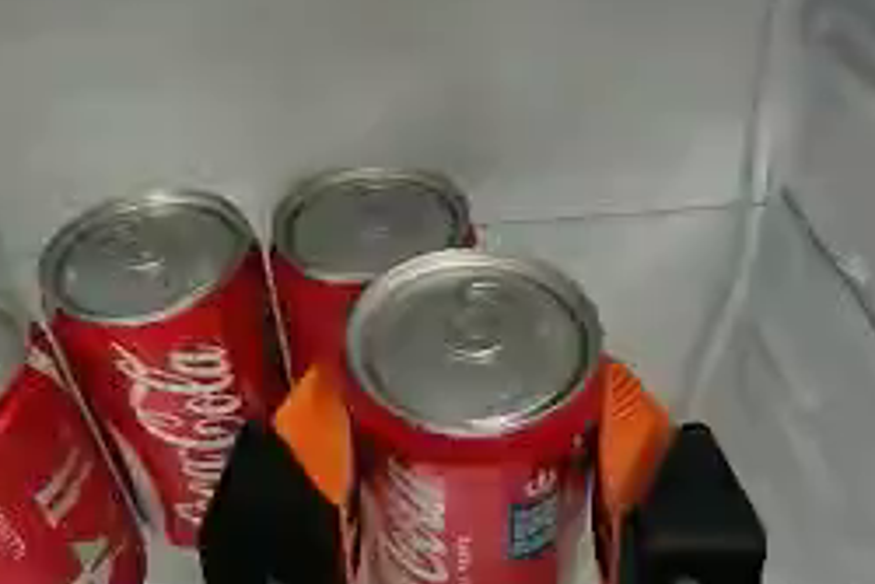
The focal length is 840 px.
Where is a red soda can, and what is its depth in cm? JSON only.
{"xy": [470, 347], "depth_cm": 14.3}
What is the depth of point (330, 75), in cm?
36.2
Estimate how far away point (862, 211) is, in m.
0.339
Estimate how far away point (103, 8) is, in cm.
33.6
